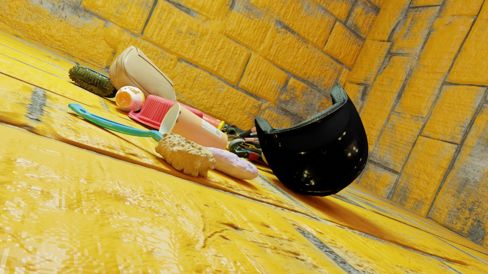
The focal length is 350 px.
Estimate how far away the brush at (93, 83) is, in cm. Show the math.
Edge pixels: (69, 70), (116, 92)
True span parallel to the image plane ≈ 14.3 cm
Span in pixels = √((116 - 69)² + (92 - 70)²) = 52 px
Distance from the camera = focal length · true span / span in pixels = 350 · 14.3 / 52 = 96.2 cm
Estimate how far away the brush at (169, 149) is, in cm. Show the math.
Edge pixels: (69, 103), (207, 173)
True span parallel to the image plane ≈ 23.2 cm
Span in pixels = √((207 - 69)² + (173 - 103)²) = 155 px
Distance from the camera = focal length · true span / span in pixels = 350 · 23.2 / 155 = 52.4 cm
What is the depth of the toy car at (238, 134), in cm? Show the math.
Edge pixels: (221, 128), (257, 136)
True span parallel to the image plane ≈ 10.9 cm
Span in pixels = √((257 - 221)² + (136 - 128)²) = 37 px
Distance from the camera = focal length · true span / span in pixels = 350 · 10.9 / 37 = 103.1 cm
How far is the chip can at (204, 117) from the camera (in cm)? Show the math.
Edge pixels: (177, 101), (221, 128)
True span parallel to the image plane ≈ 16.2 cm
Span in pixels = √((221 - 177)² + (128 - 101)²) = 52 px
Distance from the camera = focal length · true span / span in pixels = 350 · 16.2 / 52 = 109.0 cm
